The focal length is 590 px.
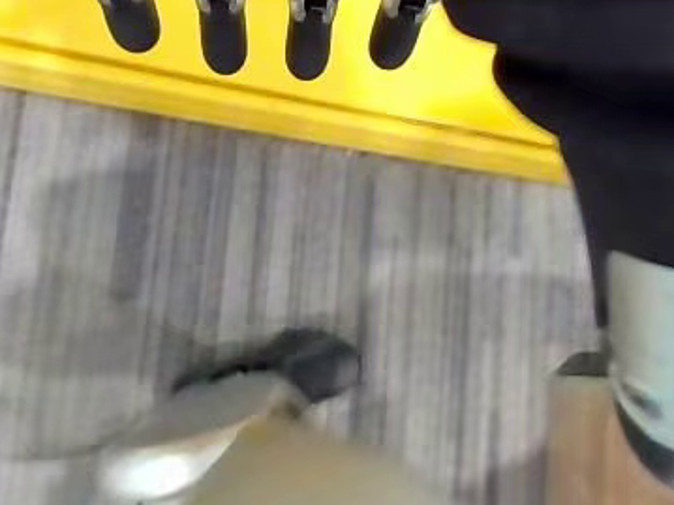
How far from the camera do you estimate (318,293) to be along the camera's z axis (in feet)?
1.966

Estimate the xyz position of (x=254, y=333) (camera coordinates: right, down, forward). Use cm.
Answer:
(-8.3, 7.9, 58.3)

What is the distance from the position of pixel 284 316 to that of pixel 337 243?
0.091 m

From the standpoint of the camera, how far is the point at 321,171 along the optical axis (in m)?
0.600

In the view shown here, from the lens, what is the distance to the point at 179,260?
56.6 centimetres

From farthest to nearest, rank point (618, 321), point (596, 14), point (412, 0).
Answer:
point (412, 0) → point (618, 321) → point (596, 14)

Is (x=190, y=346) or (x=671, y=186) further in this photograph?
(x=190, y=346)

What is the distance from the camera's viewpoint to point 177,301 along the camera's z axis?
22.27 inches

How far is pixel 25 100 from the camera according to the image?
0.526m

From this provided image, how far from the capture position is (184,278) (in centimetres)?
56.7

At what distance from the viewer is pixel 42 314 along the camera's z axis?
0.533 m

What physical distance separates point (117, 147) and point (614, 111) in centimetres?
54.9

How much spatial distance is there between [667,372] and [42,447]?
57.2cm

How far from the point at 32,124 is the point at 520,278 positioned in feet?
1.727

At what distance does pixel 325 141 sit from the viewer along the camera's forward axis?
0.441m

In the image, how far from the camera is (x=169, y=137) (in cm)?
56.3

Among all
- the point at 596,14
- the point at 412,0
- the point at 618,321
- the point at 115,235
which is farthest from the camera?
the point at 115,235

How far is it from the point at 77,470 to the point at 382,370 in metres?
0.307

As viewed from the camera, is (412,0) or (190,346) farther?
(190,346)

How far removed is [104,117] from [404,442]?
0.443m

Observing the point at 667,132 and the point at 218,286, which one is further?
the point at 218,286

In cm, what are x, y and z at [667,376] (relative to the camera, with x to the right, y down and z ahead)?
(4.7, 1.8, 9.2)

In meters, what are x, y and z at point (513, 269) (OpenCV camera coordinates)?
(0.188, 0.016, 0.660)
